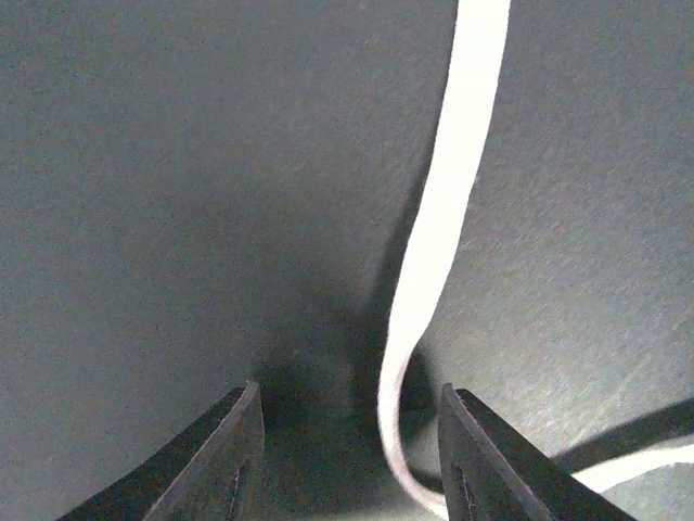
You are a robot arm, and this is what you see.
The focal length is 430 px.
Estimate the distance from the camera to the point at (x=31, y=113). [m]
0.092 m.
Let me know the depth of the point at (x=487, y=402). [m]
0.106 m.
How far is the point at (x=614, y=272) from where the picture was taken in m?
0.107 m.
